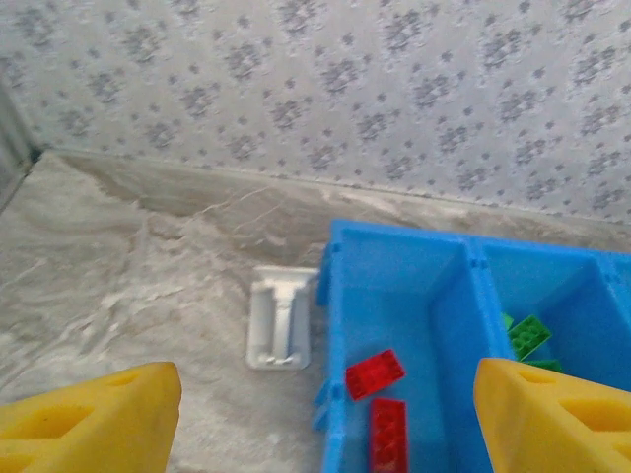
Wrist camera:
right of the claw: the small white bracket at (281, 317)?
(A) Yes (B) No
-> (B) No
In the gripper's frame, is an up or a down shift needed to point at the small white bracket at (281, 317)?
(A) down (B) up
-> (A) down
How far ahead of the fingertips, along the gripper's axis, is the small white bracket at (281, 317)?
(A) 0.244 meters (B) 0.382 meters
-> (A) 0.244 meters
